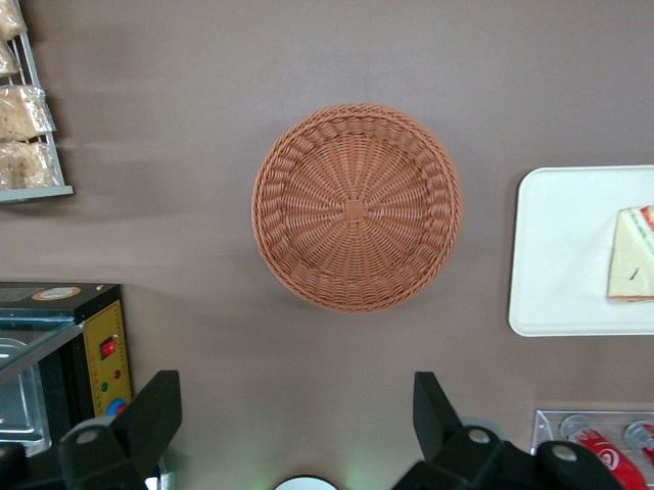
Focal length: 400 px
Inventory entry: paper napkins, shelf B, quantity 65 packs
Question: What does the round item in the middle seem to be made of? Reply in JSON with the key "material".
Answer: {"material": "wicker"}

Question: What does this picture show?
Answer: A robot gripper is above a grey surface with a round woven basket, a white tray holding a slice of cake or sandwich, red cans, a rack of packaged food and a black and yellow appliance.

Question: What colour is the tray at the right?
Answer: White

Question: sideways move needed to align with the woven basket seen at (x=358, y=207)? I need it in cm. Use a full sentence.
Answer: Taken left-right from the claw, the woven basket seen at (x=358, y=207) is located 5.7 cm to the right.

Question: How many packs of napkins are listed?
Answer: 65 packs

